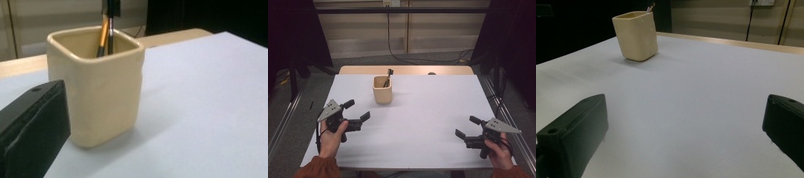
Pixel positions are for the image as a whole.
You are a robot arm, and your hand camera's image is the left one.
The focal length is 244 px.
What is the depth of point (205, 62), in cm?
51.3
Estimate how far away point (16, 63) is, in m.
0.444
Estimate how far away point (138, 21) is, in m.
1.947
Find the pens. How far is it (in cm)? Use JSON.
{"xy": [103, 34], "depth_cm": 28.6}
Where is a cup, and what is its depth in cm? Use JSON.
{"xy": [94, 84], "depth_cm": 22.2}
